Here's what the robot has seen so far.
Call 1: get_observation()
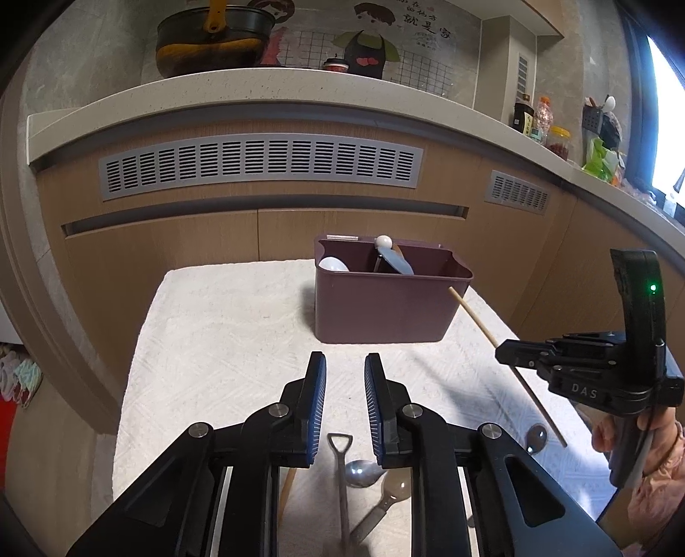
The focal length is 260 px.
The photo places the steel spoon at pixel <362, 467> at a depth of 19.6cm.
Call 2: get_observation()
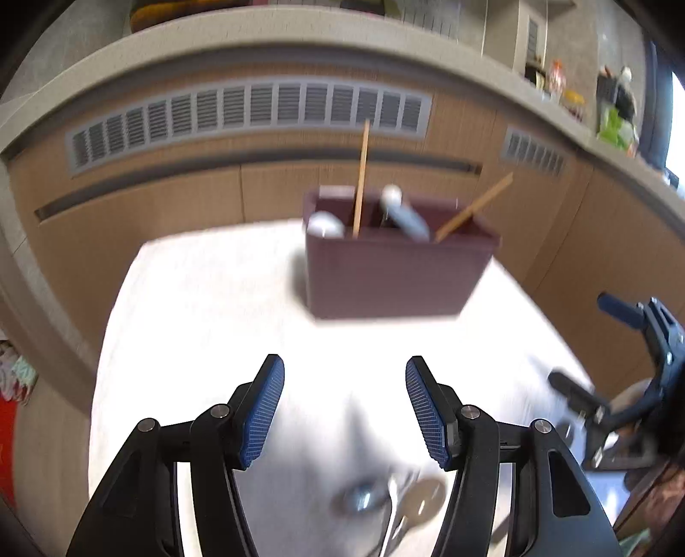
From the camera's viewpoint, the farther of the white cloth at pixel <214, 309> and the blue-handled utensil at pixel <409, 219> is the white cloth.
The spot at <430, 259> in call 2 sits 21.9cm from the camera.
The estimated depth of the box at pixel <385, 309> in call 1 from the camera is 29.7cm.
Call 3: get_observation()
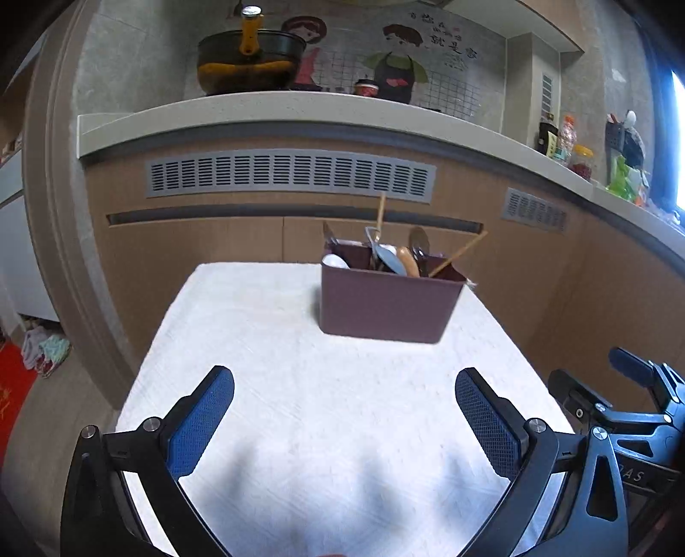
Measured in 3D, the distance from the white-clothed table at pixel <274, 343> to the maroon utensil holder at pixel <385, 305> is 15.2cm.
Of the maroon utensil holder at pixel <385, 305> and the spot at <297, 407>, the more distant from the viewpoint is the maroon utensil holder at pixel <385, 305>.
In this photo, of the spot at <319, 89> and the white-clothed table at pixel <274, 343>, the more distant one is the spot at <319, 89>.
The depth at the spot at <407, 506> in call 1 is 16.5cm.
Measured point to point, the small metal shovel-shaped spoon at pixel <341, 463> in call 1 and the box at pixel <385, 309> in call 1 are 17.2cm apart.
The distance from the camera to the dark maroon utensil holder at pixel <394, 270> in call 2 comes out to 22.4cm.
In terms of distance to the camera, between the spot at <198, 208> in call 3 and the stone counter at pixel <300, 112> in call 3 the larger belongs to the spot at <198, 208> in call 3.
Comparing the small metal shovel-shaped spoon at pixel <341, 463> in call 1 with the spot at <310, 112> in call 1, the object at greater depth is the spot at <310, 112> in call 1.
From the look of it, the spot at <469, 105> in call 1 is 88.0cm from the camera.
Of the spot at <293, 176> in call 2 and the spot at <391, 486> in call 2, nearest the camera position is the spot at <391, 486> in call 2.
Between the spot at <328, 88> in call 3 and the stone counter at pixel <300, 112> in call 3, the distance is 62.4cm.
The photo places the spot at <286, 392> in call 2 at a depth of 20.3cm.
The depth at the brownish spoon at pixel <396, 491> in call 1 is 17.7cm.
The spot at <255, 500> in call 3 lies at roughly 16.3cm from the camera.
